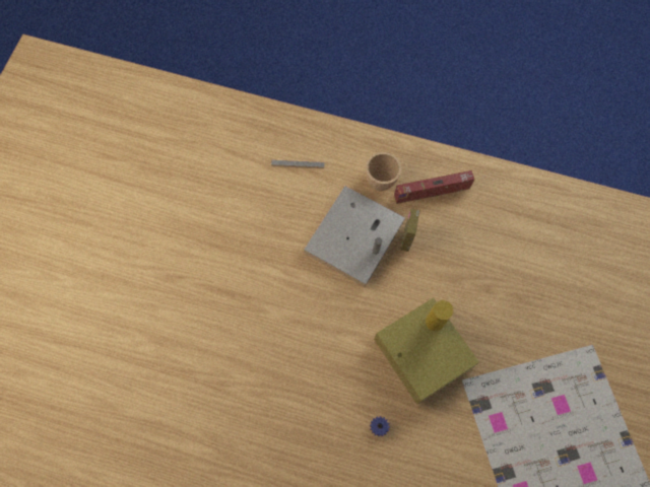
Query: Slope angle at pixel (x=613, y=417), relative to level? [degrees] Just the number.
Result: 0
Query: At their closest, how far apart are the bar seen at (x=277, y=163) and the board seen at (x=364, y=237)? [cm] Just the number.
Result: 5.1
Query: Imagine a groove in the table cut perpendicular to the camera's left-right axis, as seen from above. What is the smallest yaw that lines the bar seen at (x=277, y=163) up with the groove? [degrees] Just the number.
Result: 88
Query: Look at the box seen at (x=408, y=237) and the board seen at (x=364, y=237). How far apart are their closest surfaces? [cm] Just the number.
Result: 0.5
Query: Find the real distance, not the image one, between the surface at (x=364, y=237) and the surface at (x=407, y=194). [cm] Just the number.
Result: 10.0
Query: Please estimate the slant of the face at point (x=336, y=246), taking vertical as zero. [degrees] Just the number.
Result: 90
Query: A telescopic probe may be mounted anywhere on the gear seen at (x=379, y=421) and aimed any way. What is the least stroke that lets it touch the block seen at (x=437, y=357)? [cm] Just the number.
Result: 5.0
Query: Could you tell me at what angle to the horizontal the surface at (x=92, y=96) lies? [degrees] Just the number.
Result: 0
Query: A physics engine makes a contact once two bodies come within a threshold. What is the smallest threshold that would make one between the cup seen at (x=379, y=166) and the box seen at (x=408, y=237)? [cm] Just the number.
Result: 6.2
